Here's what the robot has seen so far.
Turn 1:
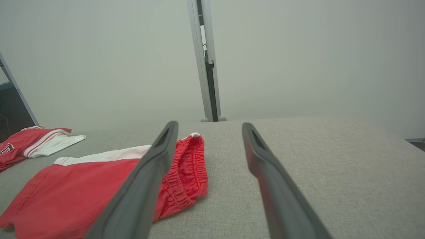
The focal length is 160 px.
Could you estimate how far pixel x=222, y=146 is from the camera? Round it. Approx. 34cm.
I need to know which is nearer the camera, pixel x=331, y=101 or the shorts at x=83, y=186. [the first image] The shorts at x=83, y=186.
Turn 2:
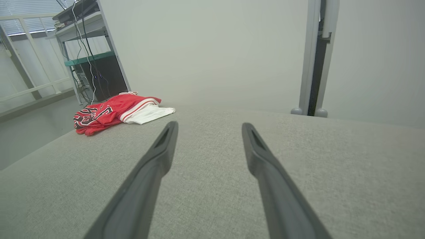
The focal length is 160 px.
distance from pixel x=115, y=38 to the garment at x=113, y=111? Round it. Approx. 73cm.
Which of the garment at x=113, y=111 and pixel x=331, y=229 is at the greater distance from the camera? The garment at x=113, y=111.
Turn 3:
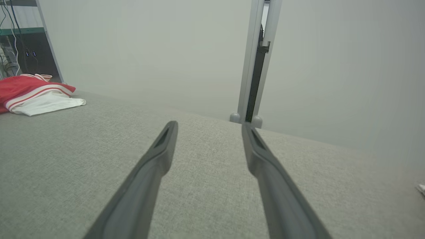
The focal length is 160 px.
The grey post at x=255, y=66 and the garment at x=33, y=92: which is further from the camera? The grey post.
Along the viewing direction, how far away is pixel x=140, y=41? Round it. Approx. 63cm.
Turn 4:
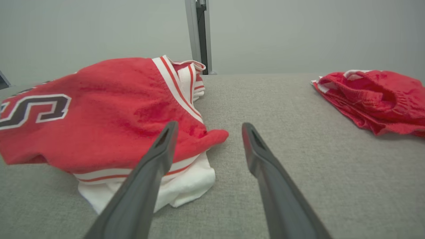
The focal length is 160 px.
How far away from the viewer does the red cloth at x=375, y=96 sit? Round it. Approx. 19cm.
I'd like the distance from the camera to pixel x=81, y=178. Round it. Approx. 13cm.
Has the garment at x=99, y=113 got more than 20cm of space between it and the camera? No.
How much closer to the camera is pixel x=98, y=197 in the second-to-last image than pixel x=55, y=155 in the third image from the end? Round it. 18cm.
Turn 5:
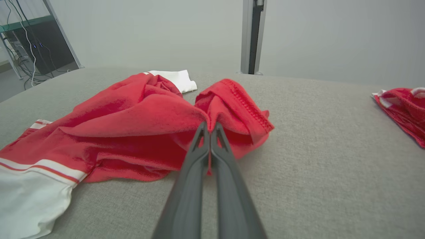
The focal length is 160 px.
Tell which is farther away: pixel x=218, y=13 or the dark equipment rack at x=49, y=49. The dark equipment rack at x=49, y=49.
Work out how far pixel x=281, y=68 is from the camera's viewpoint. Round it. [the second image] Approx. 59cm.
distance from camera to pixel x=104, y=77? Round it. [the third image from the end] Approx. 78cm.
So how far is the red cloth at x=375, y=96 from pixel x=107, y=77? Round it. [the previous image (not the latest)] Approx. 30cm.
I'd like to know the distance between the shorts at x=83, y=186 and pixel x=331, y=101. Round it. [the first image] Approx. 86cm.
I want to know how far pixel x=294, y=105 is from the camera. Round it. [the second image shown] Approx. 63cm.
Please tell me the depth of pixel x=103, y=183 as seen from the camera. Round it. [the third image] Approx. 17cm.
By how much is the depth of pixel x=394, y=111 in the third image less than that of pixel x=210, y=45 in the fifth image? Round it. 23cm.
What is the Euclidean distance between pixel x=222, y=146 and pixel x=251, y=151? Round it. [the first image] Approx. 25cm.
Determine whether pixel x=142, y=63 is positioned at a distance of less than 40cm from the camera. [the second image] No.
